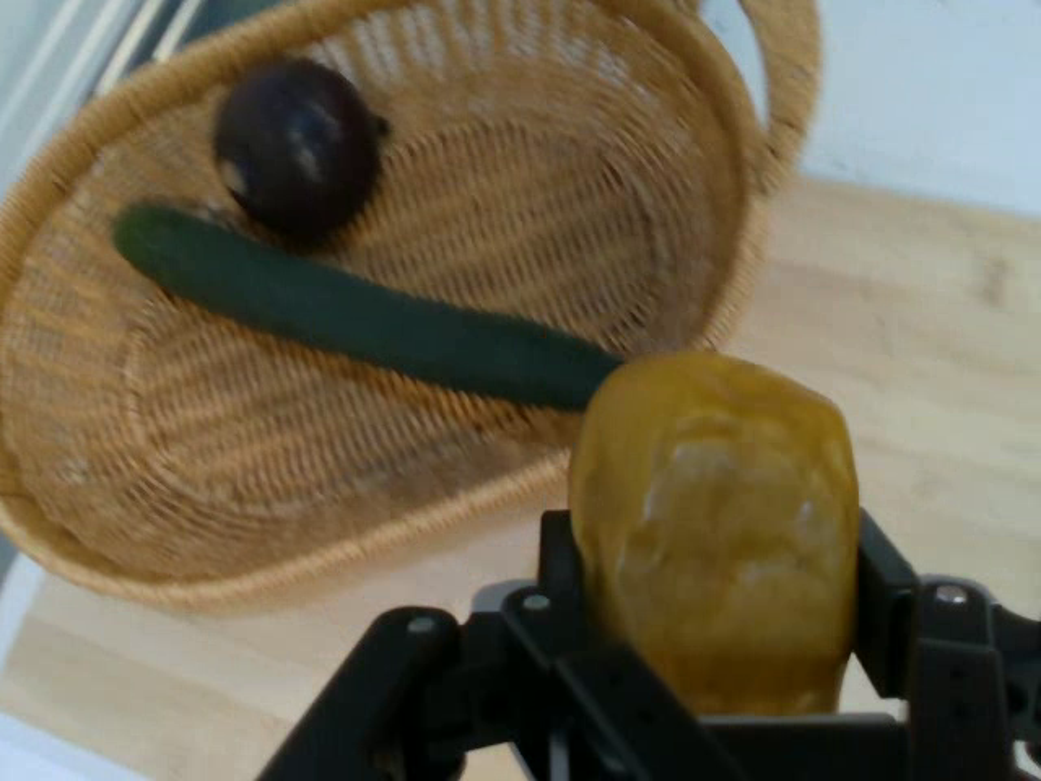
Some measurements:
Q: Which side, right or left, should the arm veer to avoid clipping the dark green cucumber?
A: right
Q: An instruction says 'move ___ from the yellow bell pepper @ (714, 529) to reach the dark green cucumber' in the camera's view. Which word would make it wrong, left or right?
A: right
Q: To bring the yellow bell pepper @ (714, 529) toward the dark purple onion, should the gripper drag it rightward in the image?
A: no
Q: Scrolling through this picture from its lower end, which of the dark green cucumber or the yellow bell pepper @ (714, 529) do you come across first?
A: the yellow bell pepper
Q: Suppose you tipped the photo onto its side so its top edge faced right. Which of the dark green cucumber or the yellow bell pepper @ (714, 529) would sit nearer the left edge?
A: the yellow bell pepper
Q: To make the dark green cucumber as far from the camera as the yellow bell pepper @ (714, 529), which way would the dark green cucumber need to move, away from the camera or toward the camera?
A: toward the camera
